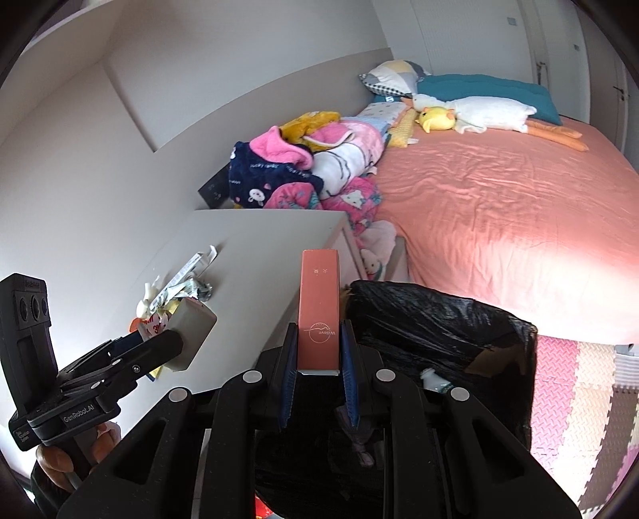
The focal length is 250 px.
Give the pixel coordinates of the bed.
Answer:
[499, 208]

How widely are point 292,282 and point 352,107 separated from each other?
1397mm

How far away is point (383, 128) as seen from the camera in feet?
3.360

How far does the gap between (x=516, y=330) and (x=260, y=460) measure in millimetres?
406

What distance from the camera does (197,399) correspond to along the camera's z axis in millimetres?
66

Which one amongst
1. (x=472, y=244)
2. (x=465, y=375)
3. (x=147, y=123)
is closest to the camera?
(x=465, y=375)

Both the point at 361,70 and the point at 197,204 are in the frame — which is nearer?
the point at 197,204

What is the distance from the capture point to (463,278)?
2.318 ft

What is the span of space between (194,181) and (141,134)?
23.0 centimetres

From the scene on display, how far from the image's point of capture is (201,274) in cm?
41.6

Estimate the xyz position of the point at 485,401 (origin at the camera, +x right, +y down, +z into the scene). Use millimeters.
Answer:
(317, 255, 337)

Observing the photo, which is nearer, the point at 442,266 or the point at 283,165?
the point at 283,165

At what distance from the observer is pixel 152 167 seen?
1.656 feet

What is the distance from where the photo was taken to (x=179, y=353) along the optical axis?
14.1cm

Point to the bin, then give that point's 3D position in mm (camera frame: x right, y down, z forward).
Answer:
[439,319], at (184, 79, 339)

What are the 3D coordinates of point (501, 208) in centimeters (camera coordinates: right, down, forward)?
(59.1, -19.6, 62.3)

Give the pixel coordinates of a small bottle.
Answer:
[433,379]

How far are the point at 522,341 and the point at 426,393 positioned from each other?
29.5cm

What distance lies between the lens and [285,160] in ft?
1.916

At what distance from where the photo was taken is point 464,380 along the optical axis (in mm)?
387
